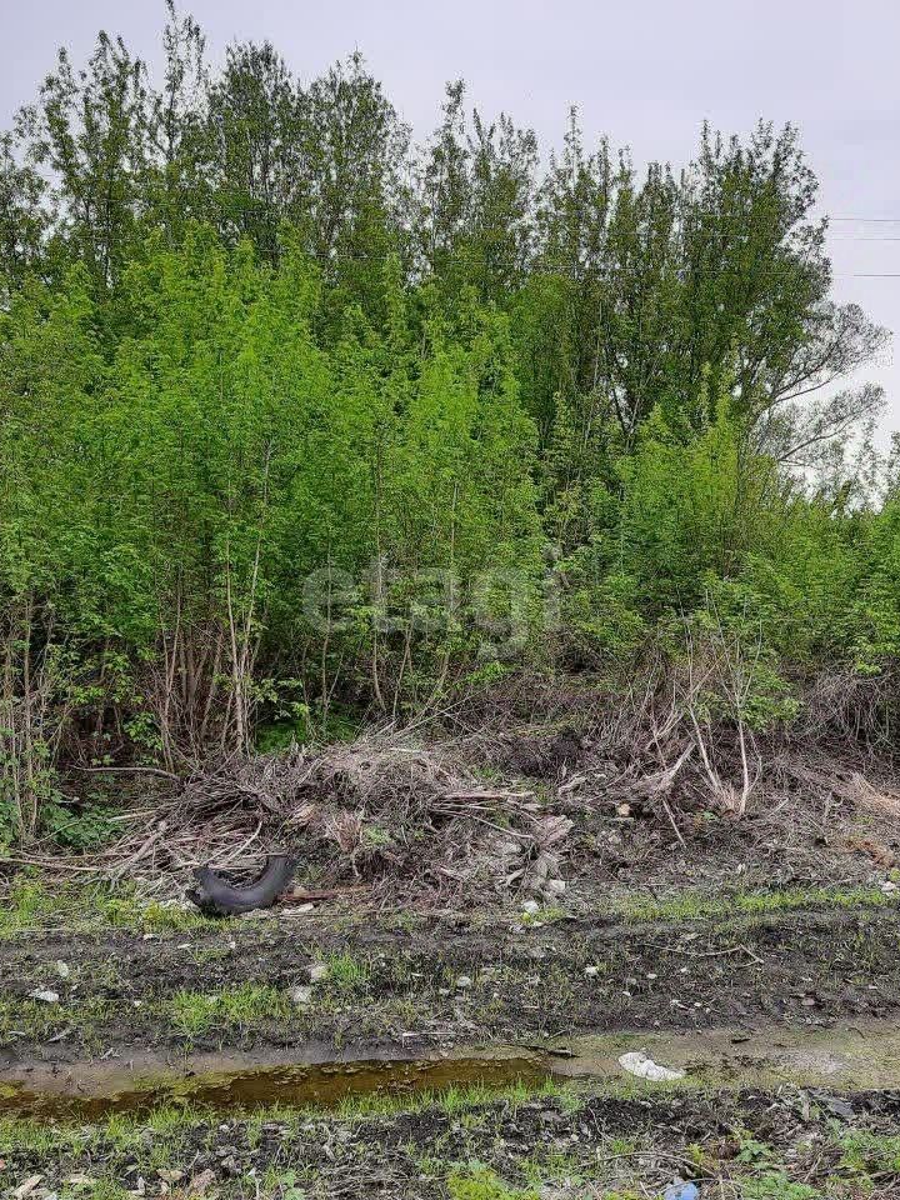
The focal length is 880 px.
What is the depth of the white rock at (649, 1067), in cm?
370.3
